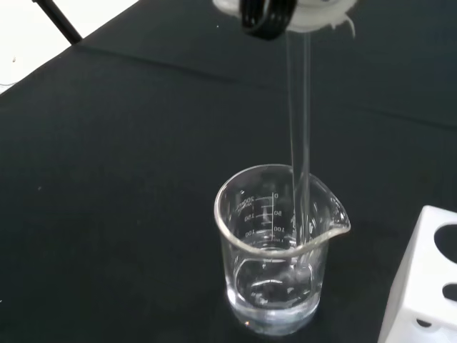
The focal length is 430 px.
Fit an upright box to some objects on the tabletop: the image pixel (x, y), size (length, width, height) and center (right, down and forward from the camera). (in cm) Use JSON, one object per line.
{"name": "clear glass beaker", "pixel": [274, 284], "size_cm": [6.7, 6.6, 9.8], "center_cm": [2.9, 5.5, 27.6]}

